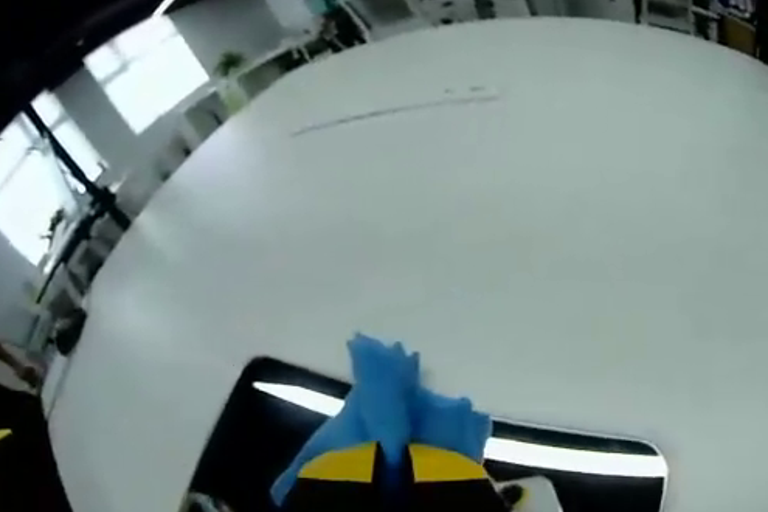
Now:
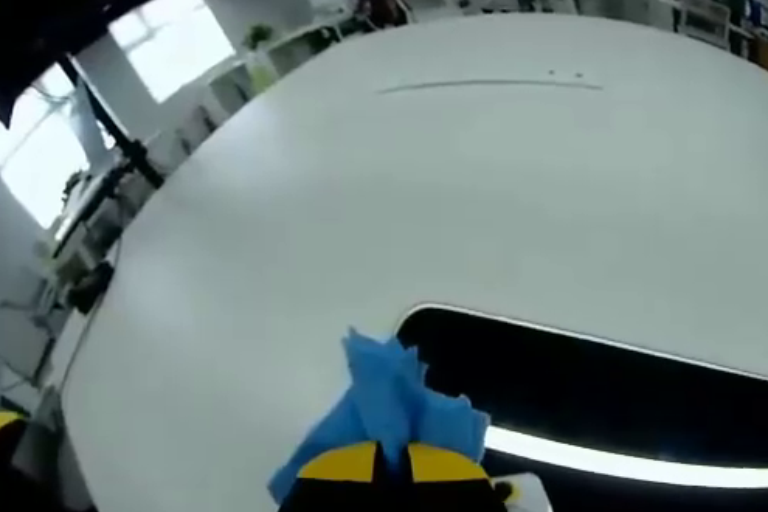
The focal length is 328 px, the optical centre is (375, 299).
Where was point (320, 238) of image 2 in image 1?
[213, 293]
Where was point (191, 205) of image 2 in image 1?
[142, 256]
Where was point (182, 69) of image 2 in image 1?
[157, 99]
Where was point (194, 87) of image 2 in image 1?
[171, 116]
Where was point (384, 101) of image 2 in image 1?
[293, 146]
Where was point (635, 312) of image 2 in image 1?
[442, 358]
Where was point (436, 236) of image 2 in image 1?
[286, 290]
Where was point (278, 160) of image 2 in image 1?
[204, 213]
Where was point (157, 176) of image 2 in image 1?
[126, 219]
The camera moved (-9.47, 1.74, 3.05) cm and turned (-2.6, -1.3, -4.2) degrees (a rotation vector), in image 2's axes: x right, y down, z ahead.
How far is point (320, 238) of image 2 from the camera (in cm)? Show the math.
In image 1: (213, 293)
Lens distortion: too large to triangulate
Depth by eye: about 23.5 cm
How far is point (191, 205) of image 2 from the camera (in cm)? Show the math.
In image 1: (142, 256)
Lens distortion: too large to triangulate
Depth by eye: about 38.9 cm
